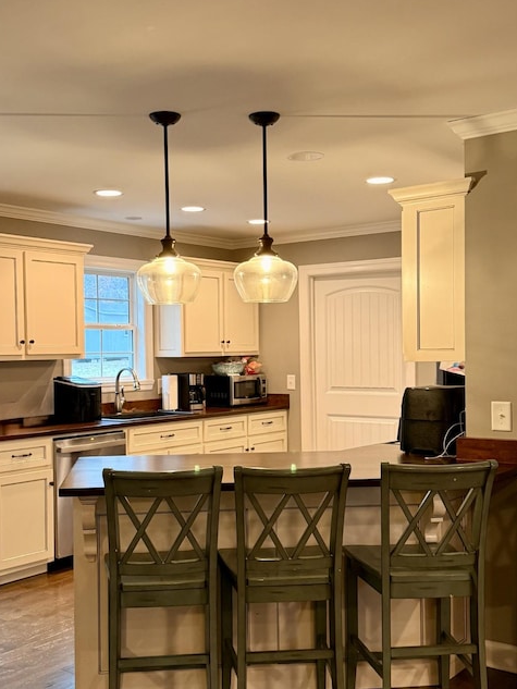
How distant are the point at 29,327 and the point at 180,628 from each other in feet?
8.56

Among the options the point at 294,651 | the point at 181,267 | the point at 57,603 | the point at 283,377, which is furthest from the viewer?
the point at 283,377

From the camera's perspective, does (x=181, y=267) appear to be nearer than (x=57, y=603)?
Yes

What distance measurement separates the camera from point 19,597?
4.38 meters

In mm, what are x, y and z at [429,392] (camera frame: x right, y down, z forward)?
(850, 239, 3859)

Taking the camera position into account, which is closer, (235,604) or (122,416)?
(235,604)

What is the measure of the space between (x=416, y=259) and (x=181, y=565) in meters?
1.80

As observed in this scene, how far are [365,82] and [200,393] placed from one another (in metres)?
3.97

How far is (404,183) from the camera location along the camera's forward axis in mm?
4754

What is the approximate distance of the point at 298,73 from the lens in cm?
282

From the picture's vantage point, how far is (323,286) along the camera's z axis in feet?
21.9

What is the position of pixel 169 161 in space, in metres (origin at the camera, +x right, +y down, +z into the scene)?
(-0.47, -0.95, 4.05)

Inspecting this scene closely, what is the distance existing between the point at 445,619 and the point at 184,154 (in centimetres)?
249

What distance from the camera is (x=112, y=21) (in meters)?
2.33

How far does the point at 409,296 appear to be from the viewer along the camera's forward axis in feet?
11.9

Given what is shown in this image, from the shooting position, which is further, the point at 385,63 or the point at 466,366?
the point at 466,366

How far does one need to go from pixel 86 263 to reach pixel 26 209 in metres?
0.69

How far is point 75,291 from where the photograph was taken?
531 cm

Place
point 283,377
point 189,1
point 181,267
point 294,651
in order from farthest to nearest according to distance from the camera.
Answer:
1. point 283,377
2. point 181,267
3. point 294,651
4. point 189,1

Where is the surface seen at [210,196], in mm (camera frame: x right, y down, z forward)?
(-308, -946, 4966)

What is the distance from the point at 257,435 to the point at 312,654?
3808mm

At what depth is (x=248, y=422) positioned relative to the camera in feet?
21.0

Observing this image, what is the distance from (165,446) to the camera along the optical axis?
5571 millimetres
